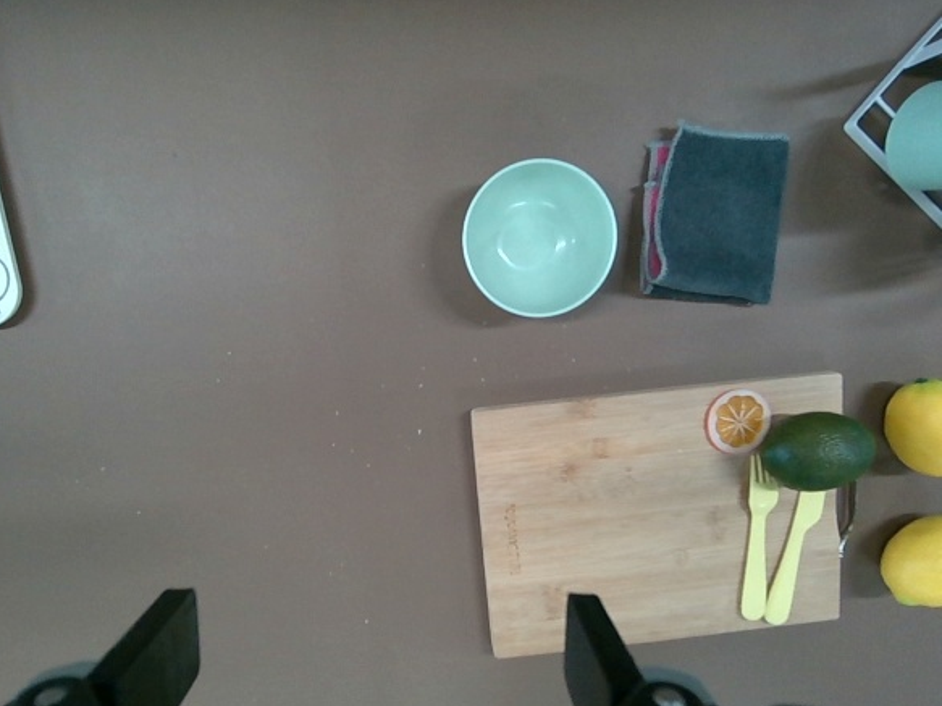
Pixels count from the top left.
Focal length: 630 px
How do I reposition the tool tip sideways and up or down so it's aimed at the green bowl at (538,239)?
10.5 cm to the right / 13.5 cm up
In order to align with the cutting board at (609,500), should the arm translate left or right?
Right
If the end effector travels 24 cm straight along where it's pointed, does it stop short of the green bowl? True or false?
True
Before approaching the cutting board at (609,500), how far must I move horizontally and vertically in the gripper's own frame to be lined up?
17.6 cm to the right / 9.1 cm down
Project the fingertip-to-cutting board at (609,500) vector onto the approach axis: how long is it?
38.3 cm
